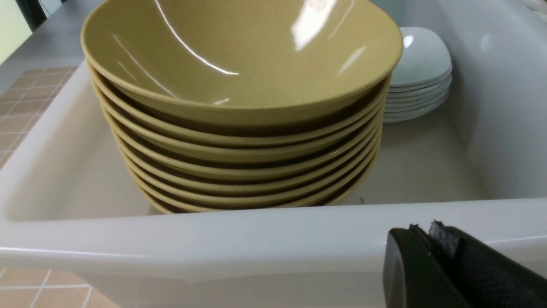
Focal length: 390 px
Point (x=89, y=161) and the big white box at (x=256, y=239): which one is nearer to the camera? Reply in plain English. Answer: The nearer one is the big white box at (x=256, y=239).
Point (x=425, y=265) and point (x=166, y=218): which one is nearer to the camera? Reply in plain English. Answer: The nearer one is point (x=425, y=265).
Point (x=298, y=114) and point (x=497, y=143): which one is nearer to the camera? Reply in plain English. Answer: The nearer one is point (x=298, y=114).
